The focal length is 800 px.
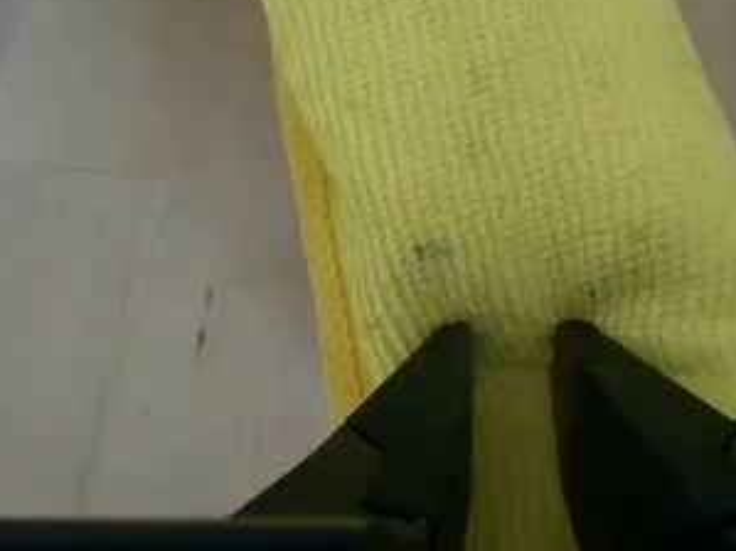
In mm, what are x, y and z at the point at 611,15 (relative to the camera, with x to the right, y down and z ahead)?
(32, -34, 101)

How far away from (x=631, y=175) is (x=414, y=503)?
0.05 meters

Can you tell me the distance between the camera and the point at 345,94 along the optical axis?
0.10 m

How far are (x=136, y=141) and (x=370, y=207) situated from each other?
5.8 centimetres

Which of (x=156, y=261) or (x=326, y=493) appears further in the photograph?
(x=156, y=261)

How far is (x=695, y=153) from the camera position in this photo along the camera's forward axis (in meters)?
0.10

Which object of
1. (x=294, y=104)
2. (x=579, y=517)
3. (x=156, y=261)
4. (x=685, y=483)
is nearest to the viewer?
(x=685, y=483)

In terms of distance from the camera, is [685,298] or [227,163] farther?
[227,163]

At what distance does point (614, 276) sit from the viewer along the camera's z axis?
9.5 centimetres

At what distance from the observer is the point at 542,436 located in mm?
95

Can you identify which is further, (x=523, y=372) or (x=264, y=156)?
(x=264, y=156)

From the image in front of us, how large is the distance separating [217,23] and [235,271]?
0.05 meters

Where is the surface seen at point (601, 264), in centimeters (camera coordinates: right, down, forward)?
(2.9, -0.1, 9.5)

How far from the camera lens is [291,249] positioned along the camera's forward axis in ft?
0.42

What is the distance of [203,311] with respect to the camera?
130 mm

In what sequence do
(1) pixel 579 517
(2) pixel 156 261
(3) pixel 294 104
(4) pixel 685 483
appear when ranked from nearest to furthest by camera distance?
1. (4) pixel 685 483
2. (1) pixel 579 517
3. (3) pixel 294 104
4. (2) pixel 156 261

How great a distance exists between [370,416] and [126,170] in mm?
81

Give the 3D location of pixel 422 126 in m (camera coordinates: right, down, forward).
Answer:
(0.007, -0.019, 0.102)

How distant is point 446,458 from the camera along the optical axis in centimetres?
7.0

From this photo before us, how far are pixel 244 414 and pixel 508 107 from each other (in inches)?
2.39

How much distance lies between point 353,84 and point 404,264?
25 millimetres

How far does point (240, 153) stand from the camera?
135 millimetres

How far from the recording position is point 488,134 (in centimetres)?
10.0
